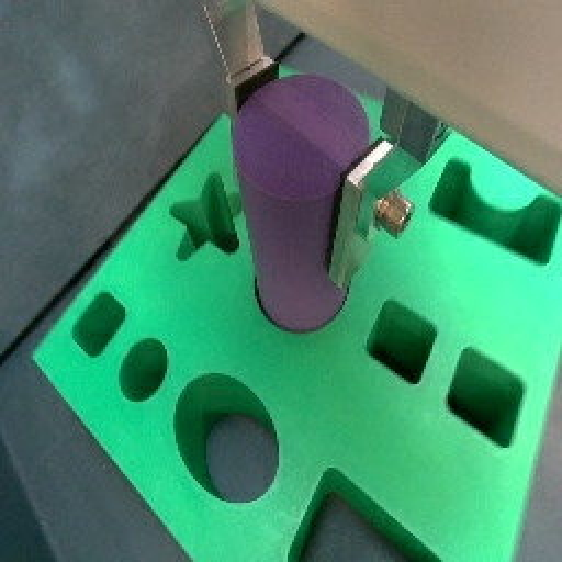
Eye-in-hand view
If I'm looking through this camera, how far away is the spot at x=31, y=194? Round it. Answer: 26 cm.
Which is farther away in this picture, the spot at x=189, y=55 or the spot at x=308, y=209? Answer: The spot at x=189, y=55.
I want to know how far the spot at x=249, y=508 is from the camera. Round it. Answer: 15 cm.
What depth does the camera see the spot at x=356, y=374 at? Round it. Answer: 16 cm.
Given the spot at x=260, y=277 and the spot at x=242, y=135, return the one closer to the camera. Answer: The spot at x=242, y=135.
